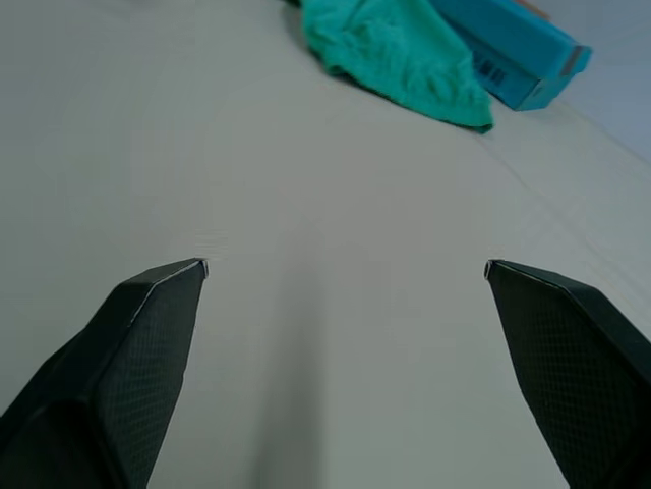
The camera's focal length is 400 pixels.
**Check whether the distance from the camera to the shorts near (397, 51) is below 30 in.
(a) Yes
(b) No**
a

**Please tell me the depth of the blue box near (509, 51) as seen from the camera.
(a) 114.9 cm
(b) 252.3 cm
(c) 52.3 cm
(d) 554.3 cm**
c

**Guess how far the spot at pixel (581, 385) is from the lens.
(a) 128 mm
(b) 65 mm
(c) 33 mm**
b

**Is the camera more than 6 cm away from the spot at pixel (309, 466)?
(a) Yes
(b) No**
a

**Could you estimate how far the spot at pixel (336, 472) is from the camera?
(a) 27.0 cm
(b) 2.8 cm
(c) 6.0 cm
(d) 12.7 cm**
d

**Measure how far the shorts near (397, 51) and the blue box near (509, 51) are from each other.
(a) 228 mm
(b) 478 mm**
a

